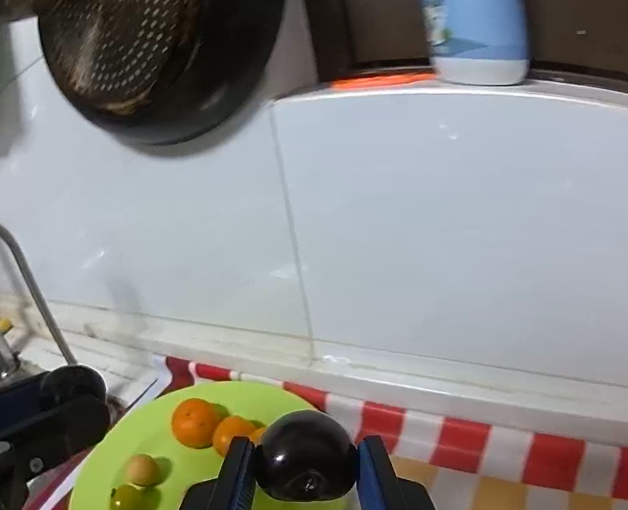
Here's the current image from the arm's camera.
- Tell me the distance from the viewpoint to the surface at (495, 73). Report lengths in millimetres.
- Roughly 203mm from the viewpoint.
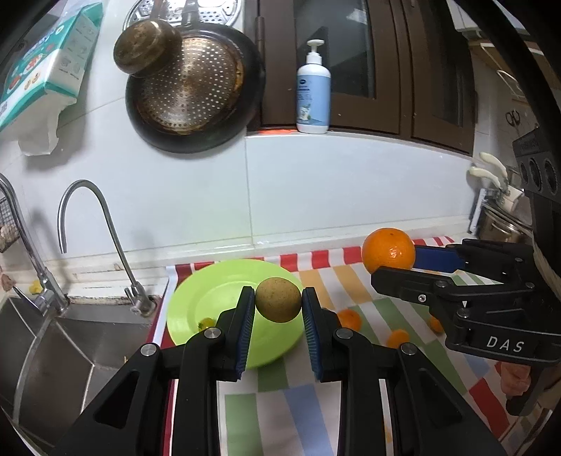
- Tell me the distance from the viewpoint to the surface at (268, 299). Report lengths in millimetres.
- Roughly 114mm from the viewpoint.
